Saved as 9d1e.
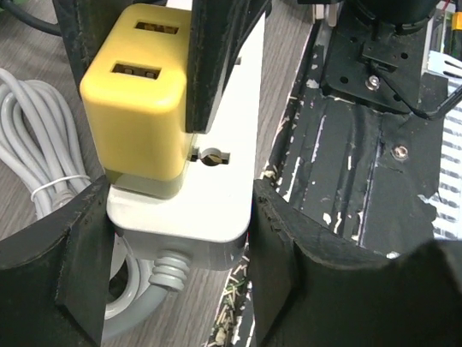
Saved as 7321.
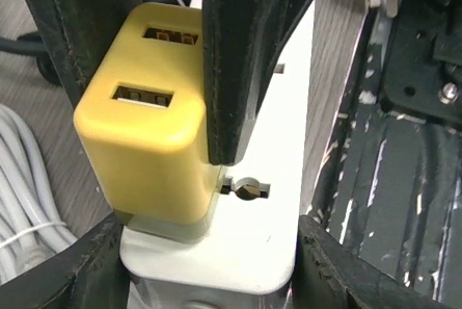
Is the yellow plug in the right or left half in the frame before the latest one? Left.
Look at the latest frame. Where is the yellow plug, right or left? Left.
